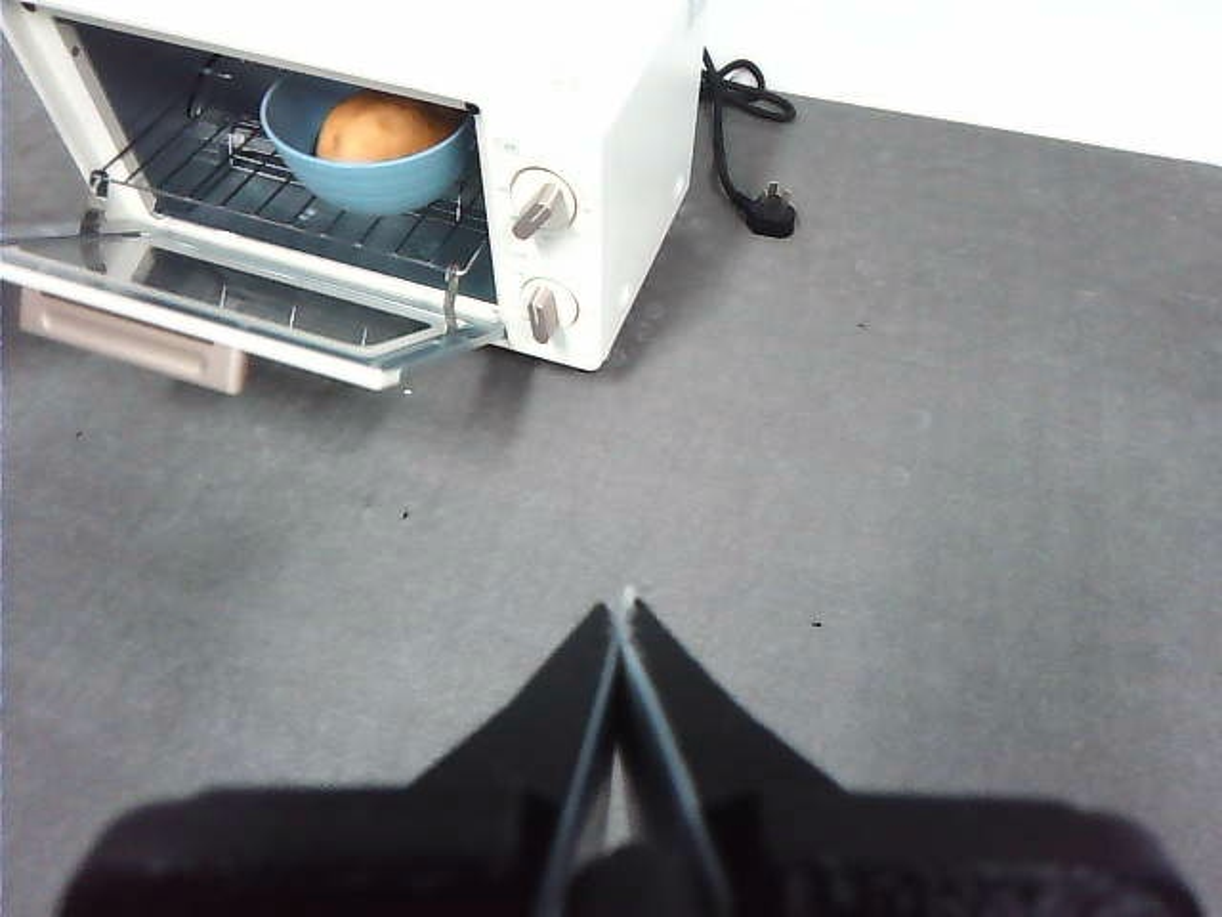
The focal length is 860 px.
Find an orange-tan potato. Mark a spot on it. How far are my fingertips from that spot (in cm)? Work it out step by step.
Where the fingertips would meet: at (625, 621), depth: about 13.4 cm
Orange-tan potato: at (382, 128), depth: about 47.7 cm
Forward = object depth - fingertip depth = 47.7 - 13.4 = 34.3 cm
Right of the fingertips: about -13.4 cm
Down from the fingertips: about -20.6 cm
Distance = sqrt(forward^2 + right^2 + down^2) = sqrt(34.3^2 + (-13.4)^2 + (-20.6)^2) = 42.2 cm
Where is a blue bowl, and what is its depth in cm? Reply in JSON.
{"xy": [363, 180], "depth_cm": 47.0}
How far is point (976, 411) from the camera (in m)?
0.579
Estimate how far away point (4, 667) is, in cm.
44.7
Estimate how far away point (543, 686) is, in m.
0.100
